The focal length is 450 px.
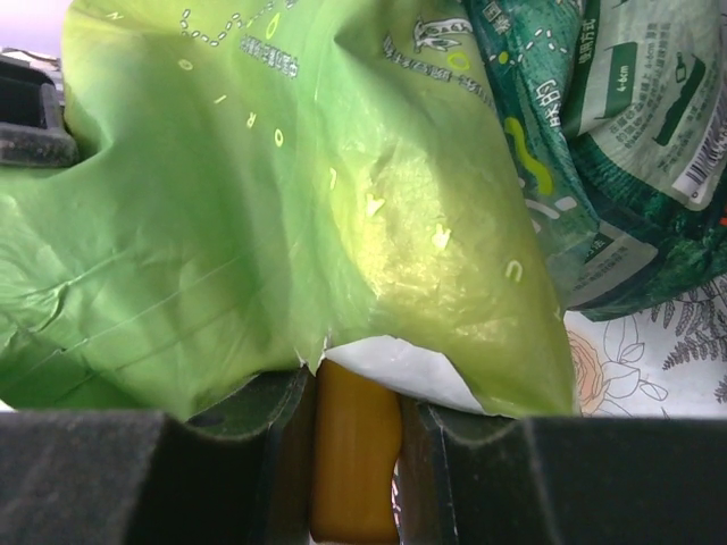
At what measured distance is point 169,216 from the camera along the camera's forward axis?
89 millimetres

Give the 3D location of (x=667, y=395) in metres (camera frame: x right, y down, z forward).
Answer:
(0.117, 0.046, 0.170)

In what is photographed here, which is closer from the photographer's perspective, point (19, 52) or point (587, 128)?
point (587, 128)

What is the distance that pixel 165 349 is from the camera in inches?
3.37

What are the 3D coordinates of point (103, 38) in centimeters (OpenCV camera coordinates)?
(-5.7, -5.2, 9.6)

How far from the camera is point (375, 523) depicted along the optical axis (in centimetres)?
9.3

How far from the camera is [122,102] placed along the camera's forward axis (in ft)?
0.290

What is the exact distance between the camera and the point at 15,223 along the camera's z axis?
75mm

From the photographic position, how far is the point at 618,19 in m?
0.101

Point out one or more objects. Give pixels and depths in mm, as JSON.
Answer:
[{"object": "crinkly green bag", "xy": [260, 193], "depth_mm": 102}]

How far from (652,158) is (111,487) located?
4.49 inches

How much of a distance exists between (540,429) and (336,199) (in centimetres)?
6.6

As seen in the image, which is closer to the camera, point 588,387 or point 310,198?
point 310,198

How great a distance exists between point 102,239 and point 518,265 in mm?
76

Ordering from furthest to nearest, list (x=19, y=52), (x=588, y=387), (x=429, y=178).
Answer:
1. (x=19, y=52)
2. (x=588, y=387)
3. (x=429, y=178)

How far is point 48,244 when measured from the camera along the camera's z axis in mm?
76

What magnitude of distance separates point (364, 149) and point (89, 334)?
61mm

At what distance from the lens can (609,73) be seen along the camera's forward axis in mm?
98
